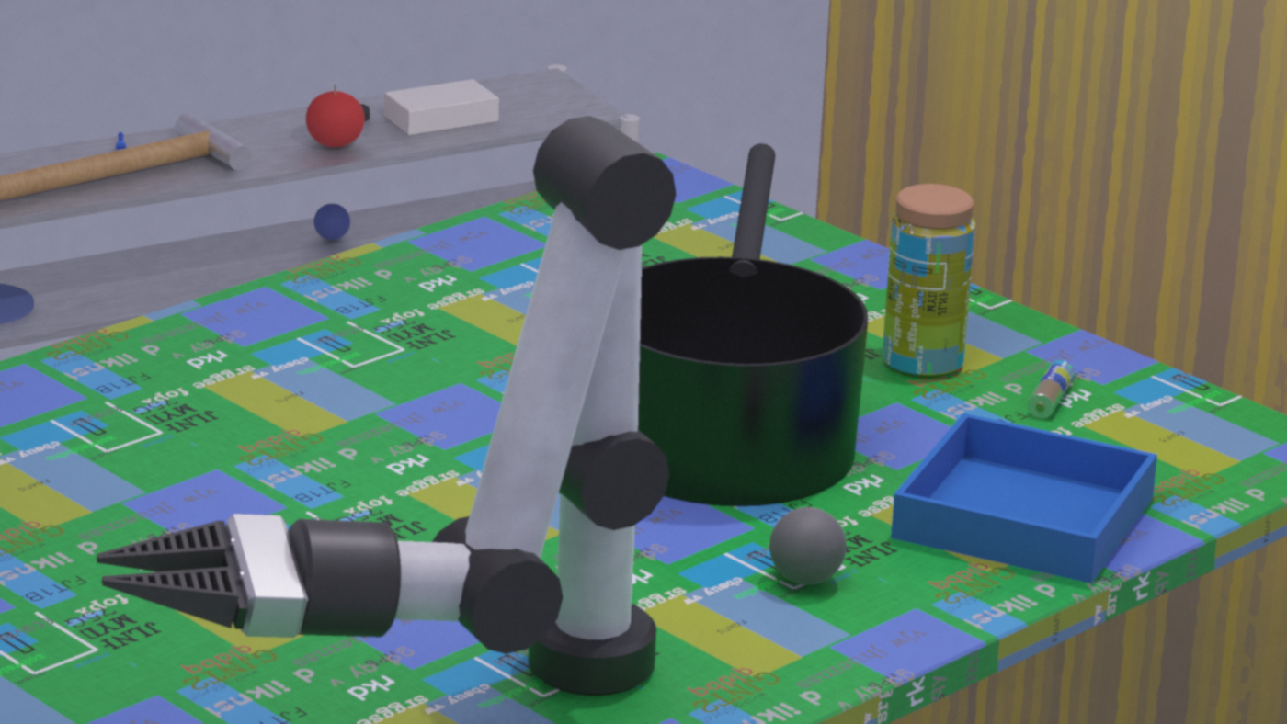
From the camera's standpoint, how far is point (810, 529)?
2764 mm

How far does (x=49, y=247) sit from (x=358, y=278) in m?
2.425

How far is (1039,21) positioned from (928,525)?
0.762m

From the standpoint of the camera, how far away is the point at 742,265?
3028 mm

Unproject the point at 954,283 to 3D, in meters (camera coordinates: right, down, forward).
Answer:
(0.242, -0.061, 3.084)

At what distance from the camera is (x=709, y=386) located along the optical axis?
9.381ft

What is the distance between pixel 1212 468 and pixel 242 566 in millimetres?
864

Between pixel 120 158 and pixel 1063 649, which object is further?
pixel 120 158

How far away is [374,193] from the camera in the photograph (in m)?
5.831

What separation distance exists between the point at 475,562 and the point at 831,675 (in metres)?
0.304

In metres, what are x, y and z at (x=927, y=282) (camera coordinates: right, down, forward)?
(0.220, -0.062, 3.078)

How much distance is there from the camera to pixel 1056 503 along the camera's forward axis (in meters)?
2.921

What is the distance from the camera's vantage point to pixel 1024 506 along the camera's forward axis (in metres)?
2.913

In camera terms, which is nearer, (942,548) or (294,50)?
(942,548)

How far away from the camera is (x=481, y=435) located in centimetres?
299.3

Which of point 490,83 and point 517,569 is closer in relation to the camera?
point 517,569

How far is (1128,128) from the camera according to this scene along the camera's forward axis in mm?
3428
